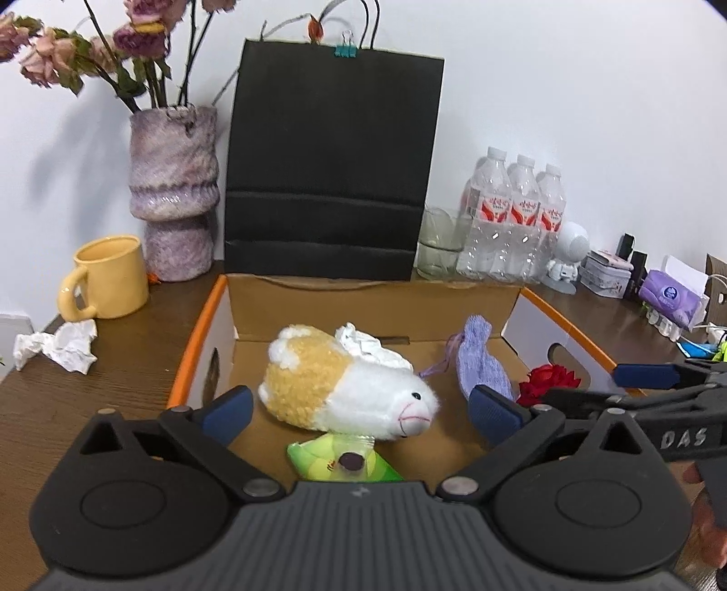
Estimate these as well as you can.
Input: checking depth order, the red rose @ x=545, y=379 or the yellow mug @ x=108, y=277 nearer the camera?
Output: The red rose.
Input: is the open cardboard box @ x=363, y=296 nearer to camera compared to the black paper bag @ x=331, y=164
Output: Yes.
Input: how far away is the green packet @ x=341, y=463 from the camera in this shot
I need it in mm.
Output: 182 mm.
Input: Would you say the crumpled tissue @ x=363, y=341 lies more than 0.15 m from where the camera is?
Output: Yes.
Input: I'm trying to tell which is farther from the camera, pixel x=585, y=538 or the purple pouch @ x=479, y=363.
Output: The purple pouch @ x=479, y=363.
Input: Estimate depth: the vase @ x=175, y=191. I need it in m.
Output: 0.361 m.
